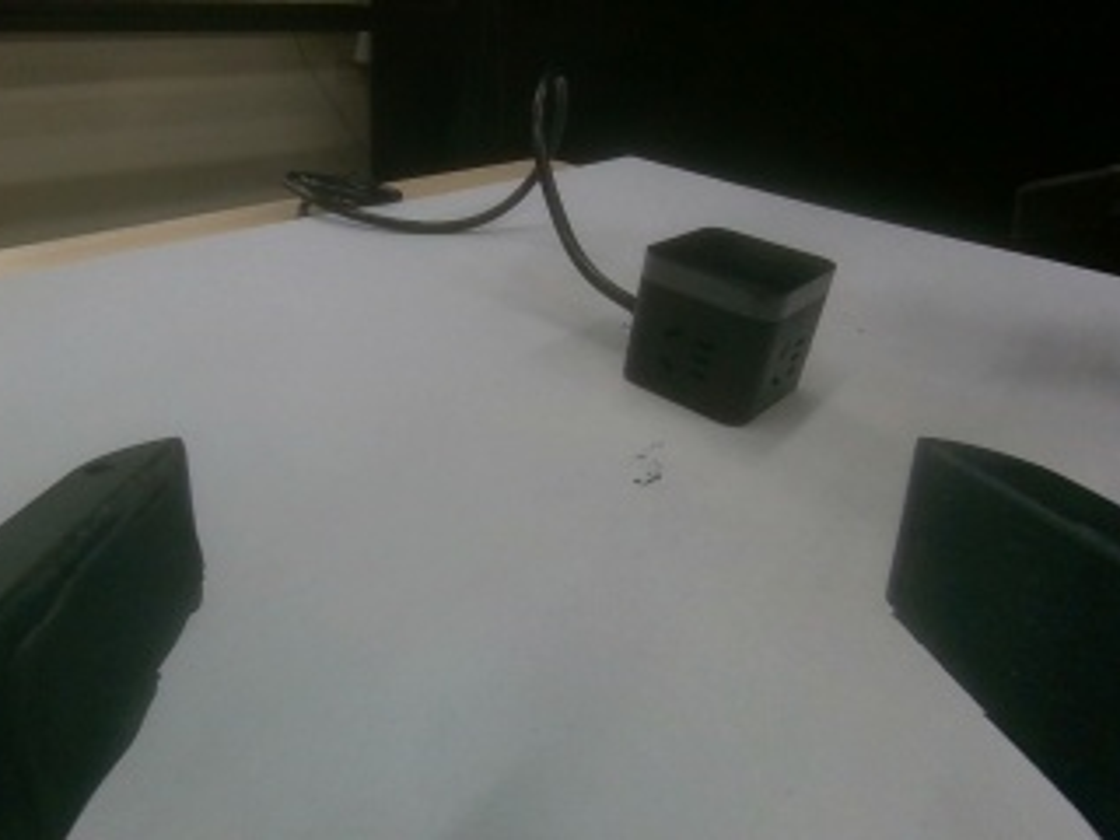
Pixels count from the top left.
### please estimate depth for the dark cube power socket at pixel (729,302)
27.9 cm

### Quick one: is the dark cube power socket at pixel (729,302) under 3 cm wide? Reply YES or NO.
NO

